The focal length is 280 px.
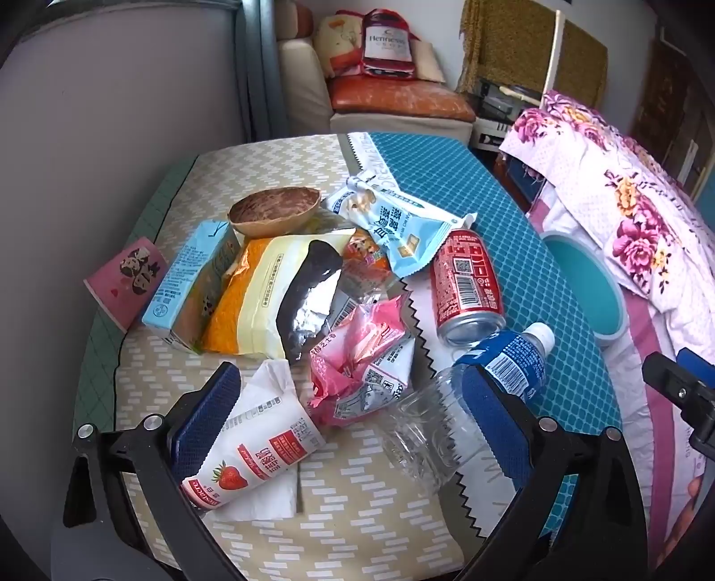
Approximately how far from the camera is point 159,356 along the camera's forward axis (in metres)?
0.206

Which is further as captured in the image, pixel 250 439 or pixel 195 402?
pixel 250 439

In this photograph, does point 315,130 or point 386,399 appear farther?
point 315,130

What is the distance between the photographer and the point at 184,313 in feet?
0.609

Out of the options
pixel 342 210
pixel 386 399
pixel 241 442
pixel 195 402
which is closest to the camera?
pixel 195 402

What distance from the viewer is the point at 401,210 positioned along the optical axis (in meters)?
0.233

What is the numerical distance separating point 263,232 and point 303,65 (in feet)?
3.022

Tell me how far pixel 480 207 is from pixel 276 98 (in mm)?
894

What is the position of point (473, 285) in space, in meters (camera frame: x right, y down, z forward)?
(0.095, -0.004, 0.198)

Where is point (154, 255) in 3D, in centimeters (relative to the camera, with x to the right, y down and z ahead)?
(-19.7, -3.6, 22.4)

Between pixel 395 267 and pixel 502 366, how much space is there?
121 millimetres

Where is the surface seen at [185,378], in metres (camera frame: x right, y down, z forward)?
(-0.141, 0.075, 0.196)

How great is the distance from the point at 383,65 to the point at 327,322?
4.440 ft

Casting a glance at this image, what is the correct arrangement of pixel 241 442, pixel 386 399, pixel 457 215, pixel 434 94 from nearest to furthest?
pixel 241 442 → pixel 386 399 → pixel 457 215 → pixel 434 94

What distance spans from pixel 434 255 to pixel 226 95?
976mm

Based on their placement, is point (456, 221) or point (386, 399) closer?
point (386, 399)

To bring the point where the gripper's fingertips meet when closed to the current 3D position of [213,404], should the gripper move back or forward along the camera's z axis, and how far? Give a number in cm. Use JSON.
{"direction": "back", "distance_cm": 5.0}

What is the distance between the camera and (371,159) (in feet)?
1.294

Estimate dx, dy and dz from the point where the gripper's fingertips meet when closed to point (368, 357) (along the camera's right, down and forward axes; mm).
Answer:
(12, 6, 37)

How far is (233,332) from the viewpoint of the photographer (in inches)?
7.72

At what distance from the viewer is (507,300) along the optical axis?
24.9cm

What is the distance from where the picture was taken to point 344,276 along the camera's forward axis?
8.41 inches

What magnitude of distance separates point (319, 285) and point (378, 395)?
0.089 meters

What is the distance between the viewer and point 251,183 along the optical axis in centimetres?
35.6

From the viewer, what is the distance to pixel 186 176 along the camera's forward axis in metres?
0.388

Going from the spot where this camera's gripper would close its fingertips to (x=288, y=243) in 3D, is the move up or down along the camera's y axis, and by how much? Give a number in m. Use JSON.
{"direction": "up", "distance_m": 0.073}

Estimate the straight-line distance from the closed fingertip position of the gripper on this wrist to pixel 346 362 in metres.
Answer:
0.031
